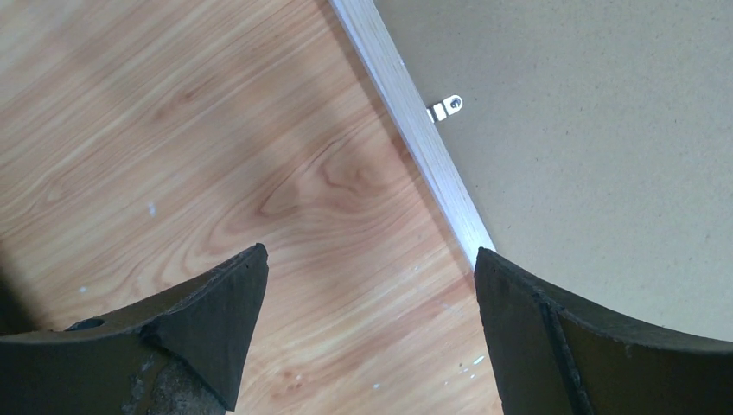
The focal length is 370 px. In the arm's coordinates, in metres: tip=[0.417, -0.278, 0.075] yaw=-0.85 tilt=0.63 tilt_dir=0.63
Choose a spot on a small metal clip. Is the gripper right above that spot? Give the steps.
Small metal clip: pixel (449, 107)
Going straight down, the gripper lands at: (362, 213)
Gap right in the image ≈ 0.043 m
Gap up in the image ≈ 0.058 m
Image right, in the arm's axes = (cos(yaw), sin(yaw)) = (cos(-0.85), sin(-0.85)) = (0.660, -0.751)
Image up, in the arm's axes = (-sin(yaw), cos(yaw)) = (0.751, 0.660)
Move = gap right * image right + gap up * image up = 0.043 * (0.660, -0.751) + 0.058 * (0.751, 0.660) = (0.072, 0.006) m
Goal = tip + move = (0.417, -0.278) + (0.072, 0.006) = (0.489, -0.272) m
Distance to move = sqrt(0.072^2 + 0.006^2) = 0.072 m
Lined up (within 0.02 m)? 0.072 >= 0.02, so no
